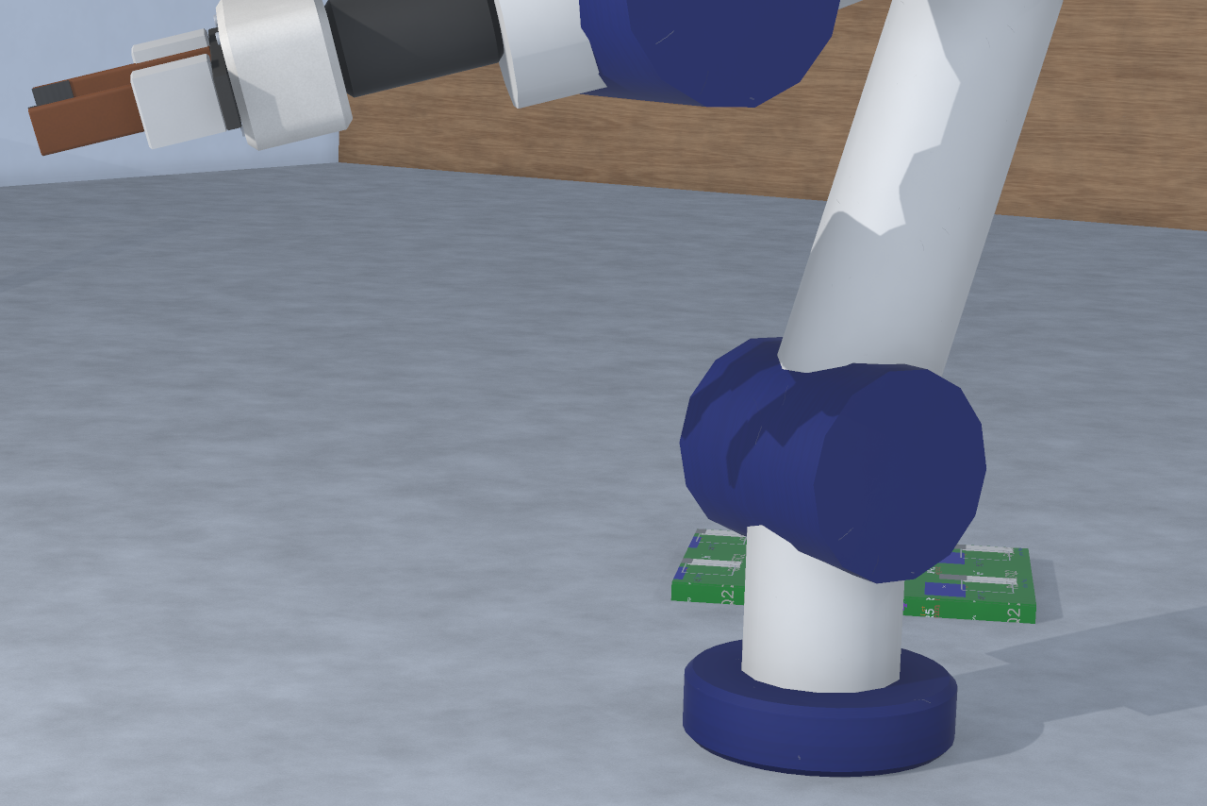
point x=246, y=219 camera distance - 12.4 feet
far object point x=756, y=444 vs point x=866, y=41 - point x=866, y=41
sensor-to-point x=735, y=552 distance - 5.2 feet
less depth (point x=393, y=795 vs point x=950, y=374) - point x=393, y=795
